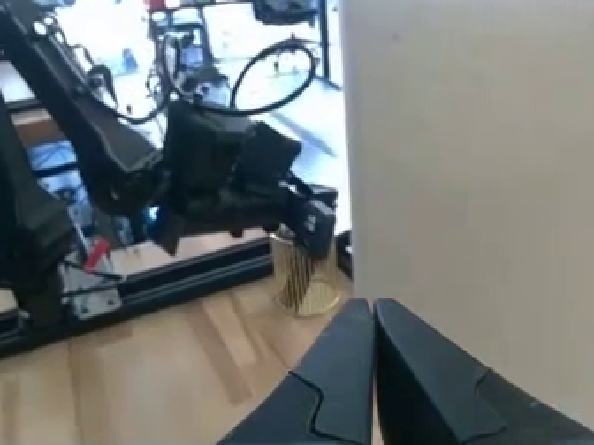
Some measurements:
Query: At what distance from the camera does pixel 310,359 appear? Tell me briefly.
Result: Approximately 78 mm.
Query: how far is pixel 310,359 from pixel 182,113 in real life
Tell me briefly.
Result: Approximately 466 mm.
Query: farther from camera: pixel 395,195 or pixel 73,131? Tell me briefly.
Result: Looks like pixel 73,131.
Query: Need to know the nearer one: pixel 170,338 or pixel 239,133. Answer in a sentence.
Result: That's pixel 239,133.
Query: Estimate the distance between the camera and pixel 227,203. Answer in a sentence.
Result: It's 562 mm away.
